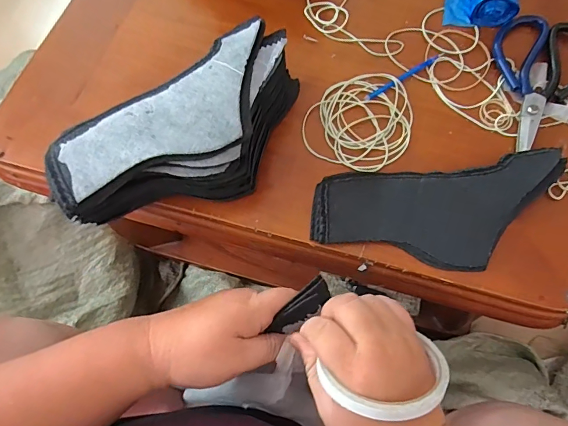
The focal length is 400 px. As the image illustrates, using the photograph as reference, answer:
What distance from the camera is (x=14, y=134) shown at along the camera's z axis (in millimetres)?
445

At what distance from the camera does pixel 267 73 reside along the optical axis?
0.373 meters

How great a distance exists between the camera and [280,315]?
308mm

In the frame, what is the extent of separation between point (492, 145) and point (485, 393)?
1.242ft

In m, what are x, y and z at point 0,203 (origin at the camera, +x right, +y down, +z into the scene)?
(-0.463, -0.016, 0.706)

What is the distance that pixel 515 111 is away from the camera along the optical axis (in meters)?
0.399

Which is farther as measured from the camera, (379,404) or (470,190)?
(470,190)

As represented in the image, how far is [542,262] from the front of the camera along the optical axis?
34.6cm

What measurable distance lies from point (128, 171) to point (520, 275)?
352 mm

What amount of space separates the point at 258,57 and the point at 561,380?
0.688 m

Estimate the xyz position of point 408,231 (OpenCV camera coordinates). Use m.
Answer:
(0.115, 0.017, 0.358)

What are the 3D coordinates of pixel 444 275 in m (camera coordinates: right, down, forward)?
(0.148, 0.057, 0.356)

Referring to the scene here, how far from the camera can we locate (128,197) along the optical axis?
36.8 centimetres

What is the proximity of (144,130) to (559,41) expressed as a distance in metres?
0.447

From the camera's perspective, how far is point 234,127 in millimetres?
348

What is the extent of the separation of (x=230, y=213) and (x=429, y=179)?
19.5 cm

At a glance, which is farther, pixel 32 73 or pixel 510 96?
pixel 32 73

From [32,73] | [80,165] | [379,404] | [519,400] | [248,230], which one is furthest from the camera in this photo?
[519,400]

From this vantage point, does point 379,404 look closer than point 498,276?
Yes

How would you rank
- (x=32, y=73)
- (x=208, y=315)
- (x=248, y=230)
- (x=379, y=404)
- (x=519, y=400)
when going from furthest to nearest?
(x=519, y=400) > (x=32, y=73) > (x=248, y=230) > (x=208, y=315) > (x=379, y=404)

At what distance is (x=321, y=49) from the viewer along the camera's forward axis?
0.454 meters

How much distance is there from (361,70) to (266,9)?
145mm

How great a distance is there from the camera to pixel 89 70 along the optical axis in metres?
0.466
